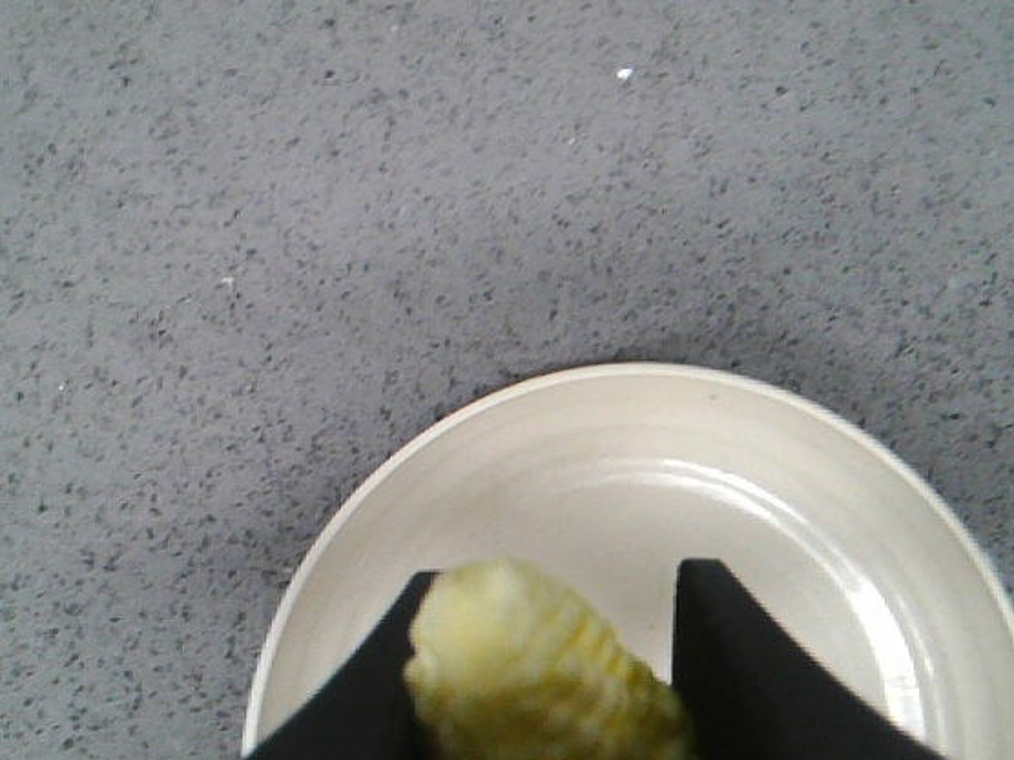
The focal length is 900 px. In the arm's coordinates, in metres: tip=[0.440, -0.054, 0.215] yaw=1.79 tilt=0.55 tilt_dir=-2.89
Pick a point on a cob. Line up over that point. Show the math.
Cob: at (549, 713)
Spot straight below the gripper: (568, 620)
Error right in the image: about -0.002 m
Error up in the image: about -0.007 m
Image right, in the arm's axes = (cos(yaw), sin(yaw)) = (cos(1.79), sin(1.79)) = (-0.217, 0.976)
Image up, in the arm's axes = (-sin(yaw), cos(yaw)) = (-0.976, -0.217)
Move = error right * image right + error up * image up = -0.002 * (-0.217, 0.976) + (-0.007) * (-0.976, -0.217) = (0.007, 0.000) m
Target = tip + move = (0.440, -0.054) + (0.007, 0.000) = (0.447, -0.054) m
Distance to move = sqrt(0.007^2 + 0.000^2) = 0.007 m
Lined up before the move (within 0.02 m)? 0.007 < 0.02, so yes
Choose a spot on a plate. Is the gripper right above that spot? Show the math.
Plate: at (785, 494)
Spot straight below the gripper: (568, 620)
Error right in the image: about 0.061 m
Error up in the image: about 0.024 m
Image right, in the arm's axes = (cos(yaw), sin(yaw)) = (cos(1.79), sin(1.79)) = (-0.217, 0.976)
Image up, in the arm's axes = (-sin(yaw), cos(yaw)) = (-0.976, -0.217)
Move = error right * image right + error up * image up = 0.061 * (-0.217, 0.976) + 0.024 * (-0.976, -0.217) = (-0.037, 0.054) m
Target = tip + move = (0.440, -0.054) + (-0.037, 0.054) = (0.403, 0.000) m
Distance to move = sqrt((-0.037)^2 + 0.054^2) = 0.065 m
Lined up (within 0.02 m)? 0.065 >= 0.02, so no
